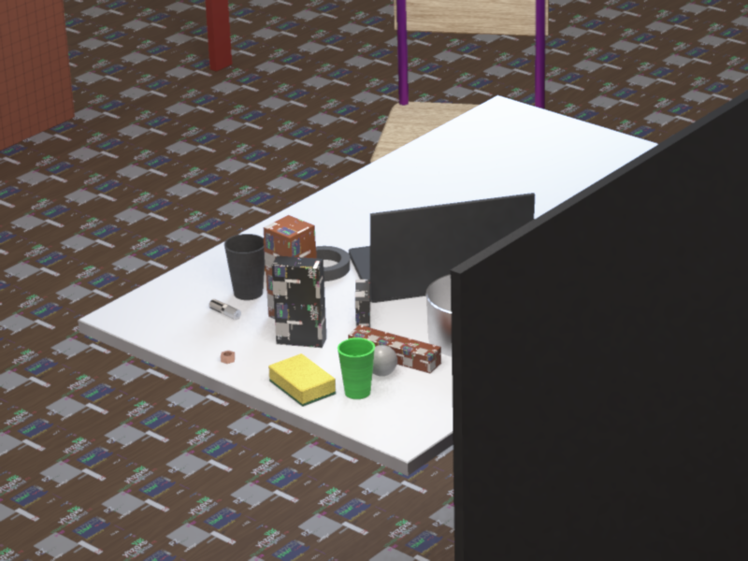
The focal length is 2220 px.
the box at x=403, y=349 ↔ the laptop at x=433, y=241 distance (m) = 0.27
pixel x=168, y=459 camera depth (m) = 5.47
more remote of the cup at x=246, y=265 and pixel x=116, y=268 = pixel x=116, y=268
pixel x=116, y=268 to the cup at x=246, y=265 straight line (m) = 2.13
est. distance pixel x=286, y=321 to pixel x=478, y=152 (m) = 0.92
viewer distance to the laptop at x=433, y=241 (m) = 4.25
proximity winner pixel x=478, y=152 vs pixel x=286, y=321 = pixel x=286, y=321
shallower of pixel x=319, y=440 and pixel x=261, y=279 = pixel x=261, y=279
